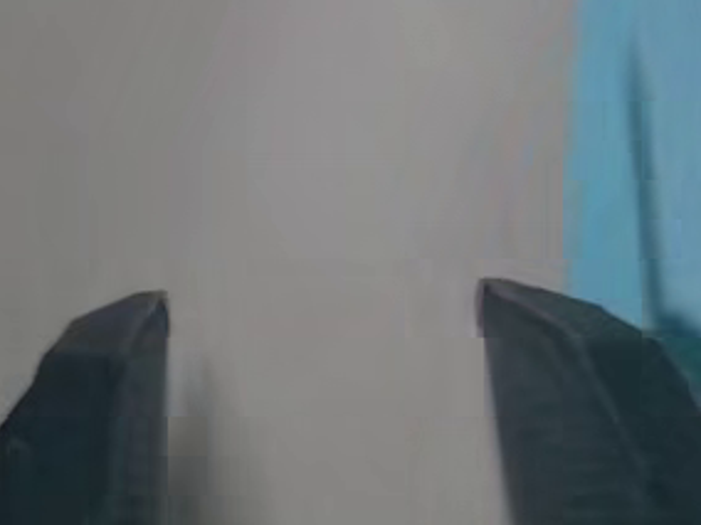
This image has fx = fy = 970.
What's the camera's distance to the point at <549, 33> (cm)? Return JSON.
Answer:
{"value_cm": 13.8}
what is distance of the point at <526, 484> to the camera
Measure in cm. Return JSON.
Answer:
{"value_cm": 9.2}
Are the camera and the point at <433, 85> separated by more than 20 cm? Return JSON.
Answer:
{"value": false}
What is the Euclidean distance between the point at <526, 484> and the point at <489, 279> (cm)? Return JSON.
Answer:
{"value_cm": 2.5}
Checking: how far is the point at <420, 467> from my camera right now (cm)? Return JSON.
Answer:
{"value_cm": 10.5}
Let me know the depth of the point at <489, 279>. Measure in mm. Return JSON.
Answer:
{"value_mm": 110}
